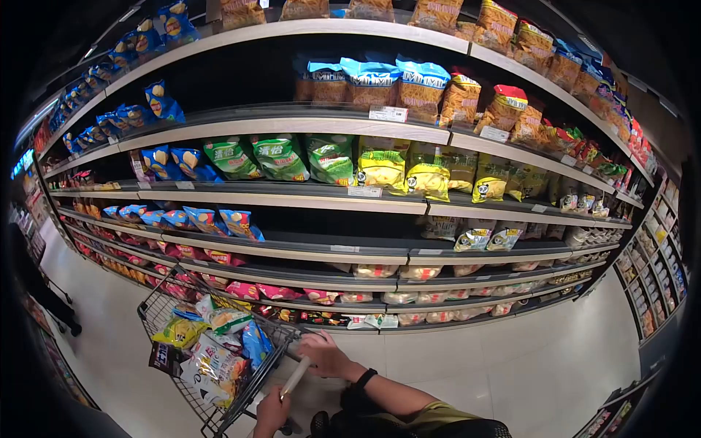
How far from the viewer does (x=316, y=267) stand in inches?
39.52

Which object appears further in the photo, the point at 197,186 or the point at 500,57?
the point at 197,186

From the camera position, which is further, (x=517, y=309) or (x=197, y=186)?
(x=517, y=309)

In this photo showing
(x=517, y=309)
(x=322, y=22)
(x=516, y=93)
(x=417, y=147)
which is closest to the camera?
(x=322, y=22)

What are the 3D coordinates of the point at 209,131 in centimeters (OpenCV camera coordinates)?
(-41.7, -23.5, 52.7)

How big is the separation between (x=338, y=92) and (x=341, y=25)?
0.189m

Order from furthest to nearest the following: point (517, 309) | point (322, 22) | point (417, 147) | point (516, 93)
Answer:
point (517, 309), point (417, 147), point (516, 93), point (322, 22)

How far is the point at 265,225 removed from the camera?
6.273 feet

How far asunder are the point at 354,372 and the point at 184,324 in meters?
0.602

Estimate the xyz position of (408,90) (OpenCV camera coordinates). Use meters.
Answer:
(0.135, -0.297, 0.476)

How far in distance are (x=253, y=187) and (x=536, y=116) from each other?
961mm

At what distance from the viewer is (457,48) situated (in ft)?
1.224

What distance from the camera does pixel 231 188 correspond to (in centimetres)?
70.7

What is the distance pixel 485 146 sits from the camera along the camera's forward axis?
54.3cm

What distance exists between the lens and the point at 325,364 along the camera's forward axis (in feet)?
1.519

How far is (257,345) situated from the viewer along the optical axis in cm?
64.5

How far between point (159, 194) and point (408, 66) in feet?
3.699

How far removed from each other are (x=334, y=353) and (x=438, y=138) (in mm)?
610

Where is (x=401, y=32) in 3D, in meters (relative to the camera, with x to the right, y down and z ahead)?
(0.104, -0.386, 0.360)

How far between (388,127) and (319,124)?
0.169 metres

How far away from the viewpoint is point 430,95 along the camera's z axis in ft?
1.517

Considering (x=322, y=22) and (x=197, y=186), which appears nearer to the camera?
(x=322, y=22)

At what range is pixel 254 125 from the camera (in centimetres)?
51.7
